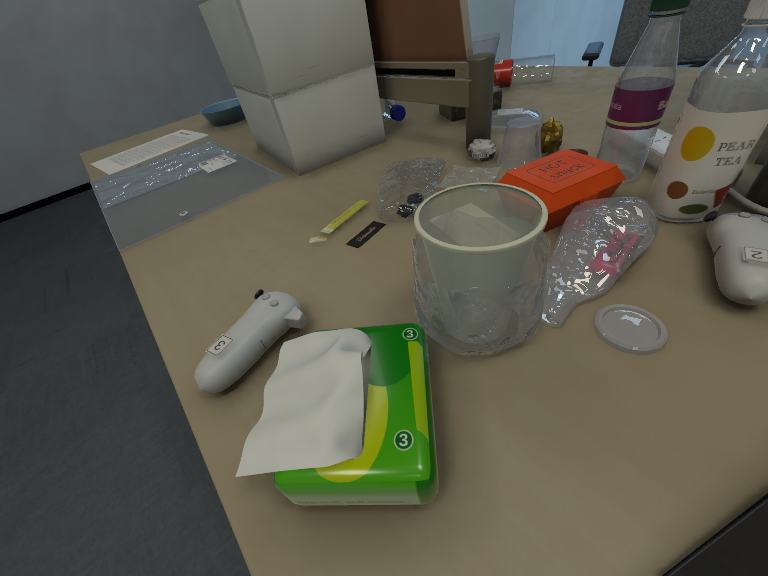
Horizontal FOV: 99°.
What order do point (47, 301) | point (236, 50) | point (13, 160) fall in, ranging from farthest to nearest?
point (13, 160), point (47, 301), point (236, 50)

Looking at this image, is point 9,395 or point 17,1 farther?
point 17,1

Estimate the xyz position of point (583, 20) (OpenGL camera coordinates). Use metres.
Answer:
(1.542, 2.068, -2.549)

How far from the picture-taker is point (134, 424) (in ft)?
3.837

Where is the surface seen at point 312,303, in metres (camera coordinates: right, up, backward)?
(-0.081, -0.018, -0.375)

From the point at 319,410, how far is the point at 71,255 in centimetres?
291.8

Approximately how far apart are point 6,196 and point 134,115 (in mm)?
1292

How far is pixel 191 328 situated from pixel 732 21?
2109 mm

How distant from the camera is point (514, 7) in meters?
2.020

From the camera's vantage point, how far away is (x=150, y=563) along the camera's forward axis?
0.852 meters

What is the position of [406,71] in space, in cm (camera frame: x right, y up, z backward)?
(4.3, 41.7, -63.6)

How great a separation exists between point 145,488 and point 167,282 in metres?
0.921

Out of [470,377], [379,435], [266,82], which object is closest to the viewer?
[379,435]

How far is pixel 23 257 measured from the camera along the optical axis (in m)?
2.337

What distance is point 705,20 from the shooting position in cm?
130.8

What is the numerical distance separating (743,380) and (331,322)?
13.23 inches

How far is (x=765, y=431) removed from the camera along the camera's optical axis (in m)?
0.214

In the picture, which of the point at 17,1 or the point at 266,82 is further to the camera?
the point at 17,1

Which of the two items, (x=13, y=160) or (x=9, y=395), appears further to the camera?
(x=13, y=160)

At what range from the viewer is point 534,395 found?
0.839 feet

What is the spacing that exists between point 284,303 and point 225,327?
0.296 ft

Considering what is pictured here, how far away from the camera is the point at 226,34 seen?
0.604 meters

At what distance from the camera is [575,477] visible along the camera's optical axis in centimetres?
21.2
